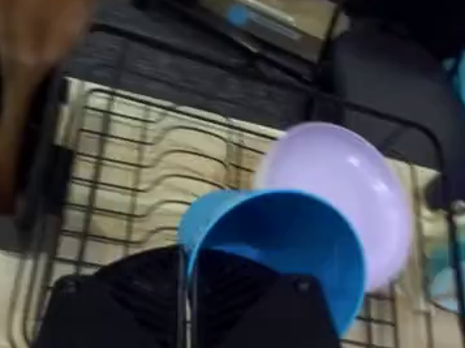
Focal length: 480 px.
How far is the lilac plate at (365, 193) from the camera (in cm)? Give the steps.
Actual size ≈ 18.0 cm
Edges: (281, 135), (408, 255)
Size in pixels = √((408 − 281)² + (255 − 135)²) = 175 px
Depth = focal length × actual size ÷ size in pixels = 480 × 18.0 ÷ 175 = 49.4 cm
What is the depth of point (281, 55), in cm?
159.6
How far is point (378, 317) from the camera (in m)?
0.530
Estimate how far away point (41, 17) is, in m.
0.288
